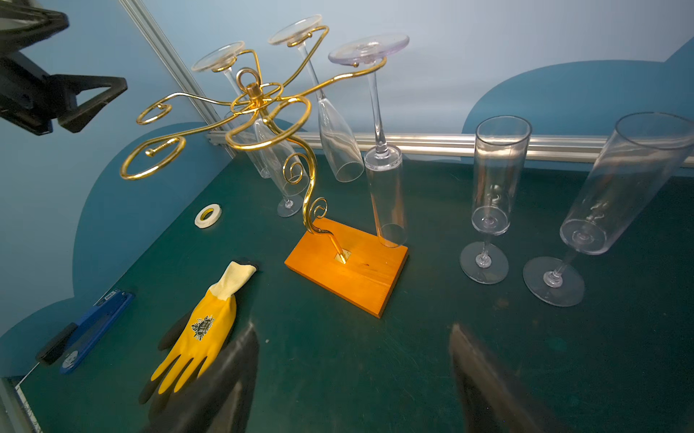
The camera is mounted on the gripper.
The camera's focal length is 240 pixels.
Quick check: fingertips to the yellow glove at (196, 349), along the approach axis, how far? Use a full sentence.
The forward distance from the fingertips along the tool axis to the yellow glove at (196, 349) is 199 mm.
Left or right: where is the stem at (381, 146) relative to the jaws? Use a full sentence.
In the photo, the stem at (381, 146) is found to the right of the gripper.
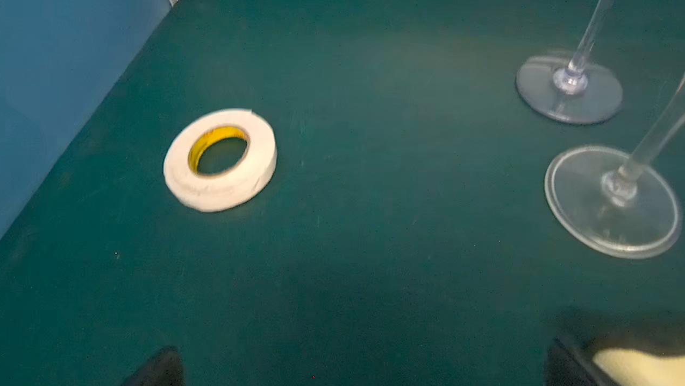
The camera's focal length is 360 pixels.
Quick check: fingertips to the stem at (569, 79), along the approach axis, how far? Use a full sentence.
The forward distance from the fingertips along the tool axis to the stem at (569, 79) is 193 mm.
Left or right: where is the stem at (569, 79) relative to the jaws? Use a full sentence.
In the photo, the stem at (569, 79) is found to the right of the gripper.
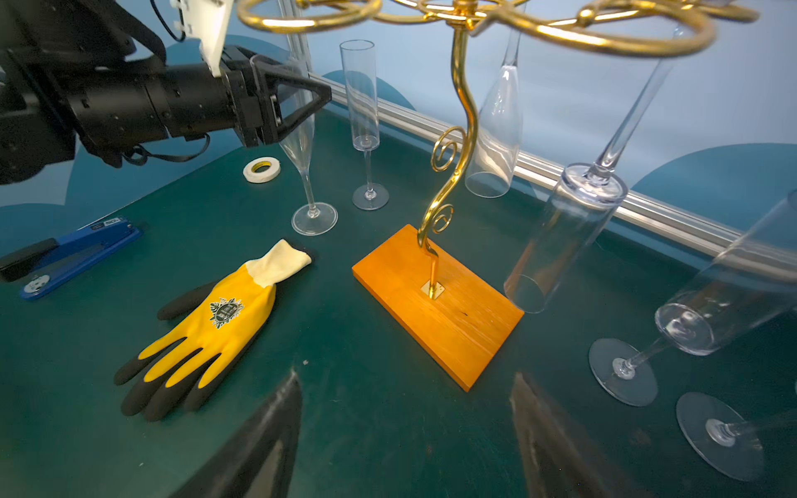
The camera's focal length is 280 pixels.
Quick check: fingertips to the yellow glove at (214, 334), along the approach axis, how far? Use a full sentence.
The forward distance from the fingertips along the tool axis to the yellow glove at (214, 334) is 190 mm.
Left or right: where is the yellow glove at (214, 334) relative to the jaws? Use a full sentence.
In the photo, the yellow glove at (214, 334) is found to the left of the gripper.
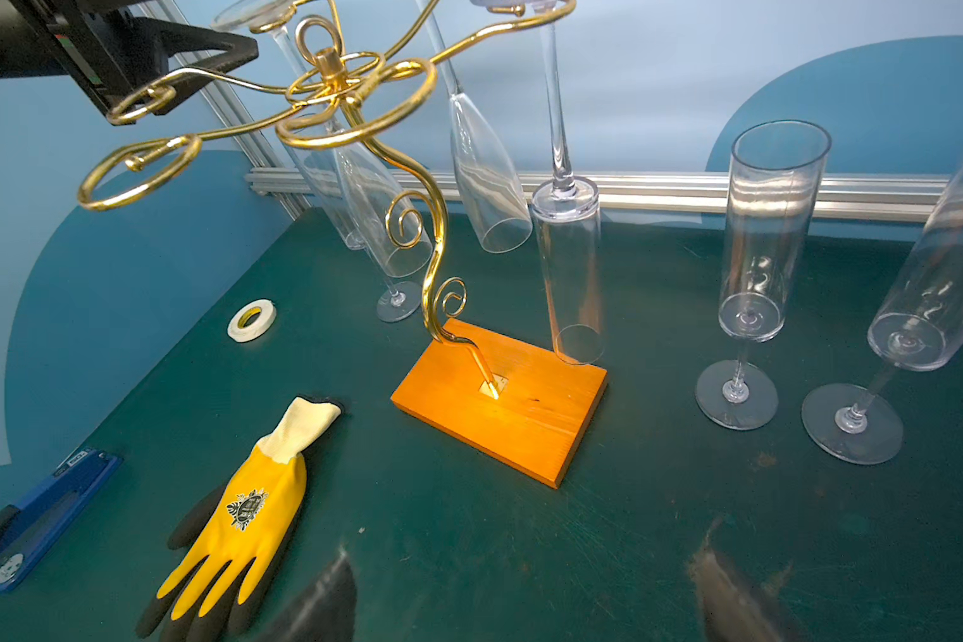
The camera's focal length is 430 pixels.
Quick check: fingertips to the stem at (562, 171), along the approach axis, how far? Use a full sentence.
The forward distance from the fingertips along the tool axis to the stem at (562, 171) is 222 mm.
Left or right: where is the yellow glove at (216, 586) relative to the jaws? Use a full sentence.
In the photo, the yellow glove at (216, 586) is found to the left of the gripper.
